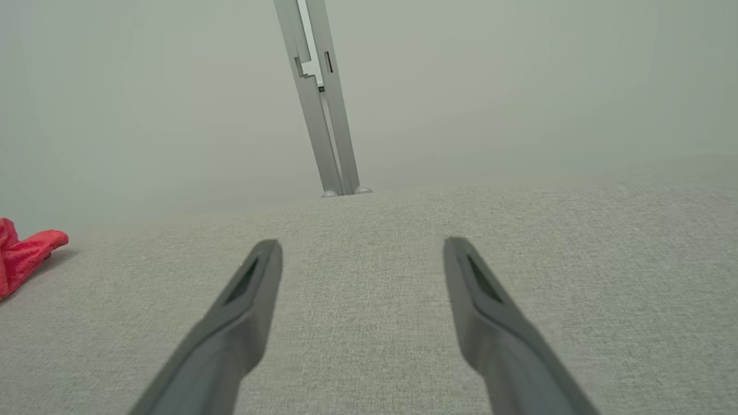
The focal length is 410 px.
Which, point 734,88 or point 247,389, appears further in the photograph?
point 734,88

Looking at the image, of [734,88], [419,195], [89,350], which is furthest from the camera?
[734,88]

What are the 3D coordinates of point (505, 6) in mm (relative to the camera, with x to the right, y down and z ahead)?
(210, -310, 641)

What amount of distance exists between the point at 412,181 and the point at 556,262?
1.612 feet

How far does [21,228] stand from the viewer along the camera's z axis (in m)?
0.932

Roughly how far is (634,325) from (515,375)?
23.2cm

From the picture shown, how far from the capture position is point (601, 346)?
24.4 cm

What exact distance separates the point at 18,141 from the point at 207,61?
496 millimetres

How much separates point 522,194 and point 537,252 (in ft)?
0.347

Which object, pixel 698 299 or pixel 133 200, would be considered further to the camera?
pixel 133 200

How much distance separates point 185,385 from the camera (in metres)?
0.065

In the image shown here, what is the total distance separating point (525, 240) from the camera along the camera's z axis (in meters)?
0.344

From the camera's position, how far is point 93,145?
81.3 centimetres

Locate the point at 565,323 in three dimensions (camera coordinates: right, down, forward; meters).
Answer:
(0.125, 0.074, 0.262)

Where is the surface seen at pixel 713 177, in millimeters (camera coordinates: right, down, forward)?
(332, -29, 399)

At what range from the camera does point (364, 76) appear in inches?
27.97

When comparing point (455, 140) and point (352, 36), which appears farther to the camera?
point (455, 140)

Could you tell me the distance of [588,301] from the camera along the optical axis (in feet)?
0.905

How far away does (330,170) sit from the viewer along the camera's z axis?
2.626 feet

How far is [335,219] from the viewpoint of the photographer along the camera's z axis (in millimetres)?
432

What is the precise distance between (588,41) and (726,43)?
206mm

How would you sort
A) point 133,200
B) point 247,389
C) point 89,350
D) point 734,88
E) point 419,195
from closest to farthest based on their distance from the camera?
point 247,389 < point 89,350 < point 419,195 < point 734,88 < point 133,200

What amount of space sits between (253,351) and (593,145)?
783 mm
